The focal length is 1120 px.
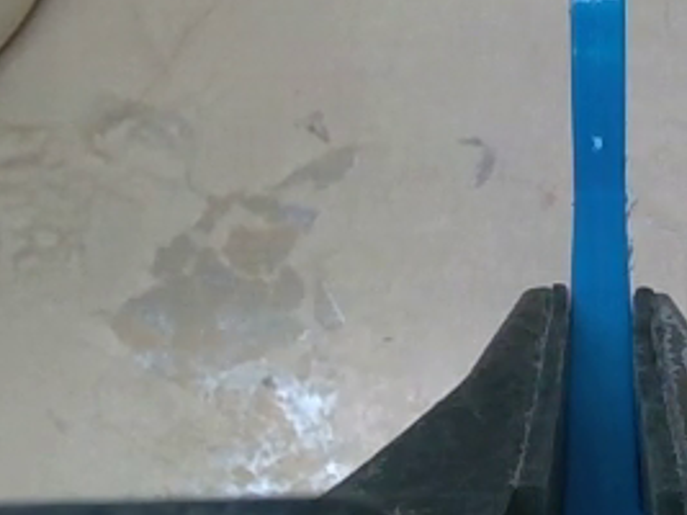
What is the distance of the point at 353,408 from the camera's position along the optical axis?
1.347 ft

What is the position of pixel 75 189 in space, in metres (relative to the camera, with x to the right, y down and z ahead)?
(-0.105, -0.029, 0.489)

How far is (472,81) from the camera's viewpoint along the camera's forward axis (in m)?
0.42

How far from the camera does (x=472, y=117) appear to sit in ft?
1.36

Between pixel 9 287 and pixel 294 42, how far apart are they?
0.495 feet

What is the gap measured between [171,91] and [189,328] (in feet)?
0.33

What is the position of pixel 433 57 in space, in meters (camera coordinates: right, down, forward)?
(0.035, -0.076, 0.429)

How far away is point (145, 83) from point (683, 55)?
22.4 centimetres

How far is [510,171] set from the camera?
404 mm

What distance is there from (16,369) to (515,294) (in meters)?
0.20

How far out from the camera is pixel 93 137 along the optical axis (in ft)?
1.61

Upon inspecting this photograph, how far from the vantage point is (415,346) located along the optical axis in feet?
1.33

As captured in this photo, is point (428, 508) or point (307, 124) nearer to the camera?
point (428, 508)

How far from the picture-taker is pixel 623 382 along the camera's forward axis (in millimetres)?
120

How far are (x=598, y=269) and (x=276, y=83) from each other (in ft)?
1.10

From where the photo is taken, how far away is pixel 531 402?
104 mm

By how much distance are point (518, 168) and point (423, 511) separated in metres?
0.33

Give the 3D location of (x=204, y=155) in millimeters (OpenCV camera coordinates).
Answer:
(-52, -41, 465)

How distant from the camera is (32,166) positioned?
1.647 feet
